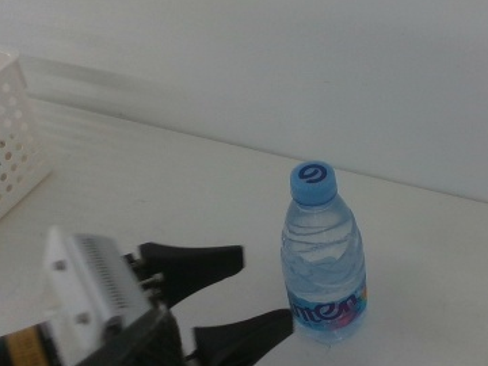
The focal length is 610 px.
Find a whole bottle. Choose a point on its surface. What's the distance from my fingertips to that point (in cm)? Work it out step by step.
Where the fingertips would meet: at (369, 354), depth ≈ 11.9 cm
Whole bottle: at (324, 259), depth ≈ 44.2 cm
Ahead = object depth - fingertip depth = 44.2 - 11.9 = 32.3 cm
Right of the fingertips ≈ -1.4 cm
Down from the fingertips ≈ 1.8 cm
Total distance = √(ahead² + right² + down²) = √(32.3² + (-1.4)² + 1.8²) = 32.4 cm
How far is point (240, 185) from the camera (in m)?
0.67
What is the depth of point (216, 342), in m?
0.37
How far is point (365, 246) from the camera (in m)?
0.61
